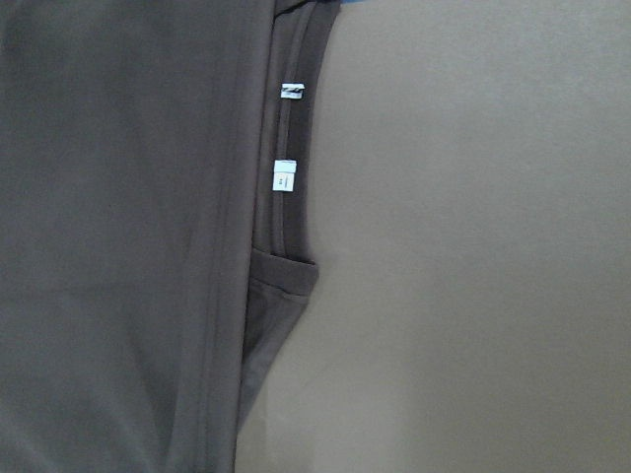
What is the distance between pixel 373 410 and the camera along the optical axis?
240 millimetres

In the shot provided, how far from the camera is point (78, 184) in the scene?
324mm

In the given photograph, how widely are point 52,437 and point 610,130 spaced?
0.371 metres

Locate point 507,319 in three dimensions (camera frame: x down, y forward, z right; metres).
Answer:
(0.043, 0.229, 0.095)

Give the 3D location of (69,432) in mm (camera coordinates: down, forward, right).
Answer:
(125, 288, -157)

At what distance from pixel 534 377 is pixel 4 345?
1.107ft

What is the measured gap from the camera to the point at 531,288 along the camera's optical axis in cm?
22.8

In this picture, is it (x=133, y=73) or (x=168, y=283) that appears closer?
(x=168, y=283)

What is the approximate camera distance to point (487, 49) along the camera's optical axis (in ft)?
0.838

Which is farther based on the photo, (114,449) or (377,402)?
(114,449)

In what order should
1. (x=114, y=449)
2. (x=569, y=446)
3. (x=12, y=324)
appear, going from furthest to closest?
(x=12, y=324)
(x=114, y=449)
(x=569, y=446)

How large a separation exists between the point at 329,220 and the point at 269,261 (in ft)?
0.140

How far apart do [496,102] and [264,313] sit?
0.174m

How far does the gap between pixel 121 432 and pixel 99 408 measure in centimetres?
2.3

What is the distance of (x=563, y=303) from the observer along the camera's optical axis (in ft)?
0.730

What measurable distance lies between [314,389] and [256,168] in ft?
0.443

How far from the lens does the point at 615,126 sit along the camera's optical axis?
229 millimetres

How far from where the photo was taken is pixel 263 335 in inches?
10.21

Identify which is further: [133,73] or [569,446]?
[133,73]

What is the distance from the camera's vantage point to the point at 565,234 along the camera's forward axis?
0.747ft

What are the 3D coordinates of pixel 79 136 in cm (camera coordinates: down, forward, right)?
(-7.2, 33.3, -17.3)

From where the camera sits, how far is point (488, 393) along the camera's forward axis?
22.5cm

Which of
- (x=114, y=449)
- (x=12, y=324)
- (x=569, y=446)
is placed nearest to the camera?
(x=569, y=446)
